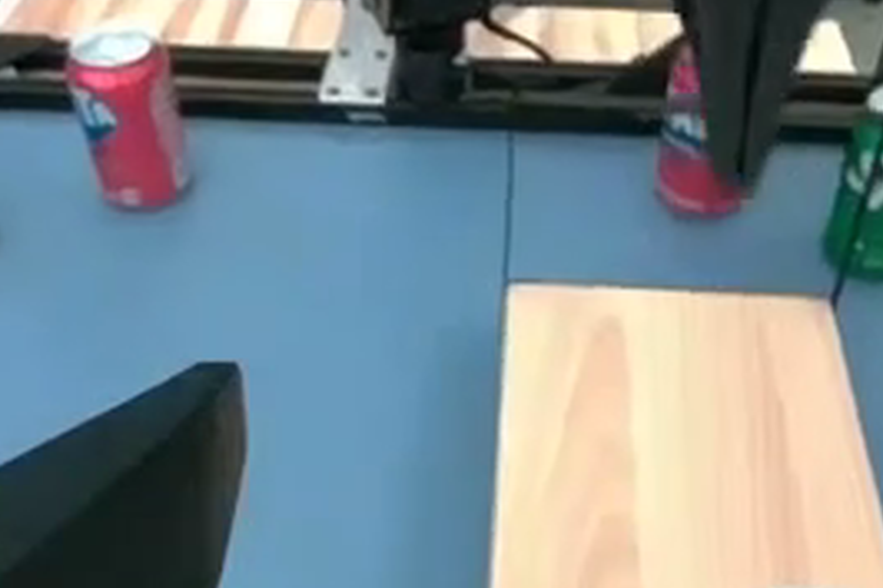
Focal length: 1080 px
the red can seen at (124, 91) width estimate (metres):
0.063
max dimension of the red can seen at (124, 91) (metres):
0.129
